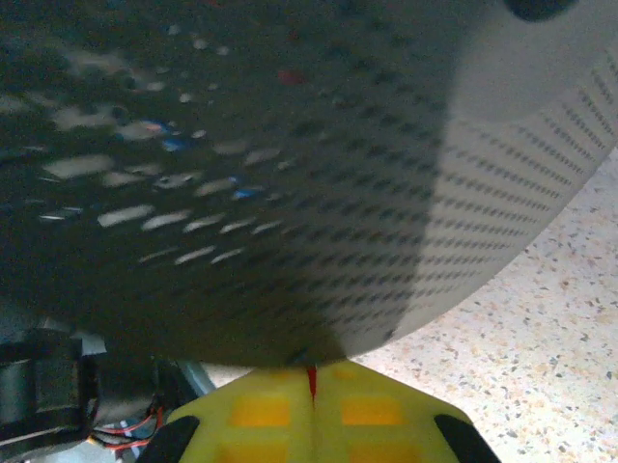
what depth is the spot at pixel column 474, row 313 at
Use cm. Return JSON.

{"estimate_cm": 20.4}

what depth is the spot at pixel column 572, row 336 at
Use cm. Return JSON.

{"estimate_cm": 17.6}

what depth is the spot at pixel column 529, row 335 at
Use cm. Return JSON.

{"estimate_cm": 18.7}

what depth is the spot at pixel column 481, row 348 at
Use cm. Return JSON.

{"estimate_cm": 20.0}

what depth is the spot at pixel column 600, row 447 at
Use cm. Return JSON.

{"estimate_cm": 16.5}

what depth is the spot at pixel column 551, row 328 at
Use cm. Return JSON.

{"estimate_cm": 18.1}

